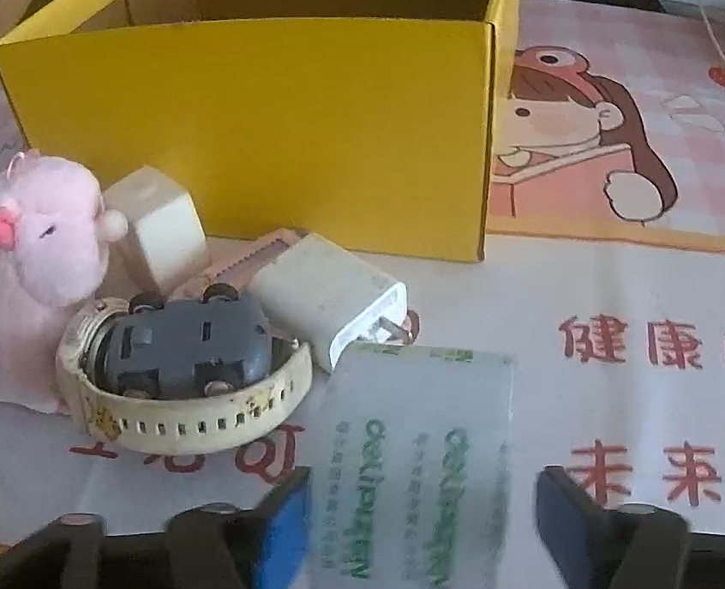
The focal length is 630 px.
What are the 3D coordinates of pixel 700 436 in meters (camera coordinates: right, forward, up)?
(0.130, 0.218, -0.054)

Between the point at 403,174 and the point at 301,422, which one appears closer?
the point at 301,422

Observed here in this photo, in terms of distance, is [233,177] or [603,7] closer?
[233,177]

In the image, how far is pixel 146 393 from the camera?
20.4cm

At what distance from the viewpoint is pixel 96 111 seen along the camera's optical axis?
261 mm

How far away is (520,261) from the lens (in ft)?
0.95

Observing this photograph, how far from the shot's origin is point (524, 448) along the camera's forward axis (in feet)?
0.73

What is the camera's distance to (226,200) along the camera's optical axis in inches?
11.41

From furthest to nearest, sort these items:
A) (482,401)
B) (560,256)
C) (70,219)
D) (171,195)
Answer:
1. (560,256)
2. (171,195)
3. (70,219)
4. (482,401)

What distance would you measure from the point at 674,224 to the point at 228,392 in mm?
236

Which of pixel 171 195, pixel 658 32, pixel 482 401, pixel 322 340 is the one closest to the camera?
pixel 482 401

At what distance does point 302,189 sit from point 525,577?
0.18 metres

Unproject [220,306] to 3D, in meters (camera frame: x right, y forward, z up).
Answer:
(-0.051, 0.226, -0.004)

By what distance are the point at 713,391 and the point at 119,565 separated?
0.762ft

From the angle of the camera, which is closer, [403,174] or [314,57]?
[314,57]

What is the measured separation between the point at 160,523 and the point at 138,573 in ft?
0.47

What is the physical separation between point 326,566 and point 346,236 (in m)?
0.19

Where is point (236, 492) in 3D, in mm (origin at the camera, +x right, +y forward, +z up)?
(-47, 223, -71)

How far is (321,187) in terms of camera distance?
0.906 feet

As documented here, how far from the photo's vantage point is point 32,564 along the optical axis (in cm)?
7.4

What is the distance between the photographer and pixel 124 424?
0.20m

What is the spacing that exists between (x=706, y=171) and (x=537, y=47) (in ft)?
0.59

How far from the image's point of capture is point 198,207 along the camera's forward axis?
0.969ft
